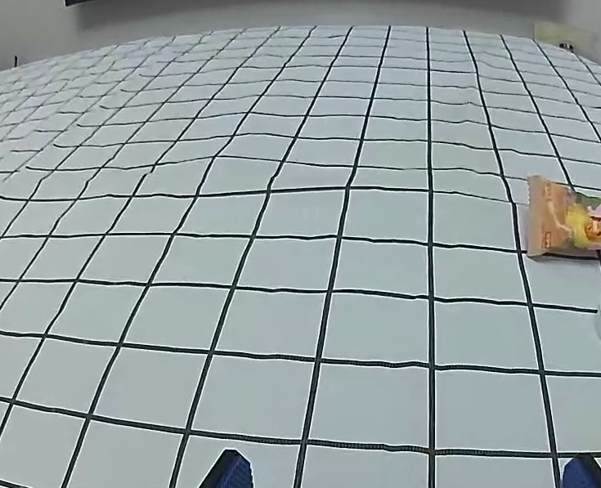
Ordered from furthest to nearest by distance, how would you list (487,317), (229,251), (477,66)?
(477,66), (229,251), (487,317)

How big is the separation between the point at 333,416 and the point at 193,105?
1.063 feet

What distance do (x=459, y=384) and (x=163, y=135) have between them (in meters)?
0.297

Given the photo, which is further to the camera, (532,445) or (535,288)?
(535,288)

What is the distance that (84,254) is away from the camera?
0.272 meters

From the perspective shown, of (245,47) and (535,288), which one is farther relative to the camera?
(245,47)

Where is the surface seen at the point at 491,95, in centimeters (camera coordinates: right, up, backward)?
(15.8, 13.4, -40.2)

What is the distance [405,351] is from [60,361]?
0.158m

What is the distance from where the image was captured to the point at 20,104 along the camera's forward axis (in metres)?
0.521

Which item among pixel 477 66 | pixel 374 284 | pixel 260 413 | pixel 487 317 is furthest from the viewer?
pixel 477 66

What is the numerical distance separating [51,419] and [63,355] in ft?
0.113

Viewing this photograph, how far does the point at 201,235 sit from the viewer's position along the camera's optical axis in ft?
0.893

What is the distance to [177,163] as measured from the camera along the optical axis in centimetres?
33.9

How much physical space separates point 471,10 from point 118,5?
1.019 m

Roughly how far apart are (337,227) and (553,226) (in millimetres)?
111

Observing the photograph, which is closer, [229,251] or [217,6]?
[229,251]

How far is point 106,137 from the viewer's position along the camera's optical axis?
0.393 m

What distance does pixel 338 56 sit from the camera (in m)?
0.494

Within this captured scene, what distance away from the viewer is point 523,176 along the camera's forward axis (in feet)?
0.972

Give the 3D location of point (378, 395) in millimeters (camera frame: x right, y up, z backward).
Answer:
(29, -57, -183)

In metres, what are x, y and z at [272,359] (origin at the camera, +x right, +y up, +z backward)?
(-0.012, -0.046, -0.202)

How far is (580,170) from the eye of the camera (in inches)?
11.88

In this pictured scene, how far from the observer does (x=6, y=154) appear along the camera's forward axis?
0.407m
